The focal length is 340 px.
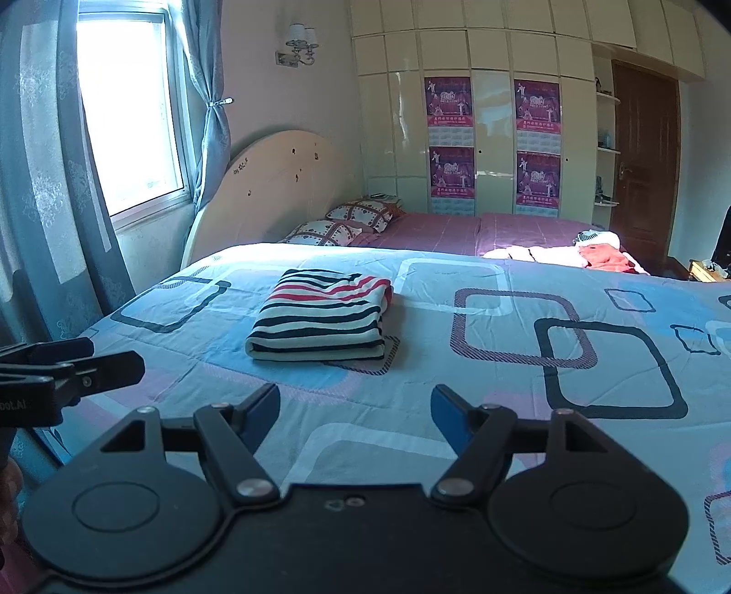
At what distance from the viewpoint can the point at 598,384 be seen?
0.425 m

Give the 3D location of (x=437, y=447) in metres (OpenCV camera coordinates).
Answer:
(0.092, 0.156, 0.367)

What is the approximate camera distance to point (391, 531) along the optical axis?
0.049 meters

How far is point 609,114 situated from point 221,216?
3.483m

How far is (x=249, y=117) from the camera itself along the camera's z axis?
154.0 centimetres

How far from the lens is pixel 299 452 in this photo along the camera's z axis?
373mm

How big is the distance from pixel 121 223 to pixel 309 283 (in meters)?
0.913

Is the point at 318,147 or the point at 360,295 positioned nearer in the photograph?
the point at 360,295

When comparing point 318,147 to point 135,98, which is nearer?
point 135,98

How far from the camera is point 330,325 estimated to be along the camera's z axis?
0.531 m

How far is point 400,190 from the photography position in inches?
117.30

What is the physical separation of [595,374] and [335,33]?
2.977m

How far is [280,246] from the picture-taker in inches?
42.43

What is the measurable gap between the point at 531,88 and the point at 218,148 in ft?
8.171

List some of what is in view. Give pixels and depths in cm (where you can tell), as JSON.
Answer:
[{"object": "door", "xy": [644, 169]}, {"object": "headboard", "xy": [274, 183], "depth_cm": 172.5}]

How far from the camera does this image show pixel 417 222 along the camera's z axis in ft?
7.530

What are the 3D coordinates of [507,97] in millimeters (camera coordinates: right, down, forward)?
(1236, -1799, 2228)

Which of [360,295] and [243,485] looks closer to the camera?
[243,485]
